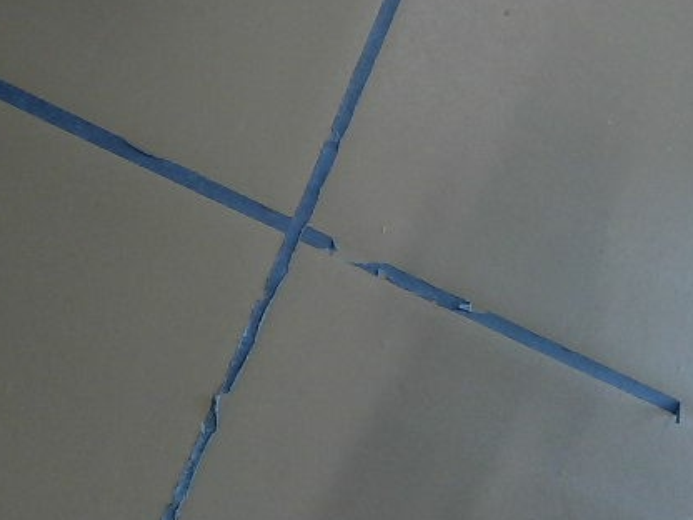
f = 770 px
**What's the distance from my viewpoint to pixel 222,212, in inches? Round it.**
17

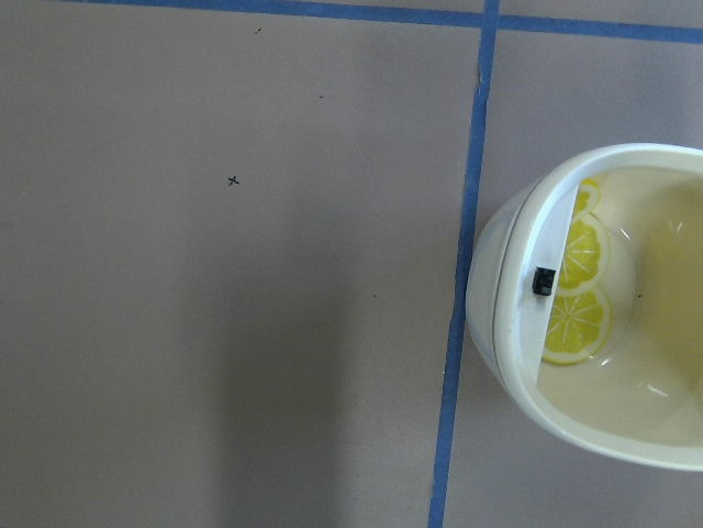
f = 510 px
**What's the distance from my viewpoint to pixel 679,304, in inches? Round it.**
12

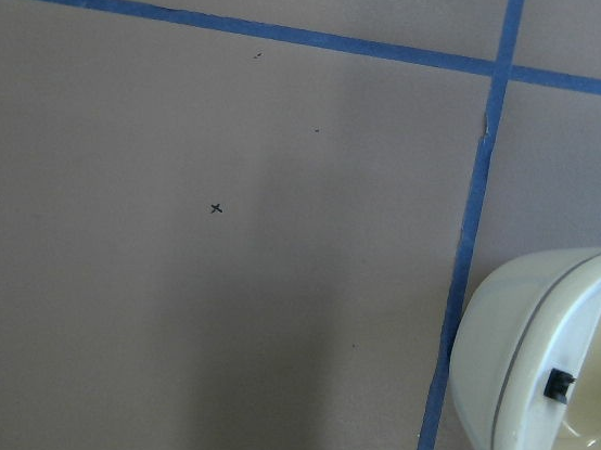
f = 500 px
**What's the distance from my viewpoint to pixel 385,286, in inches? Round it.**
13

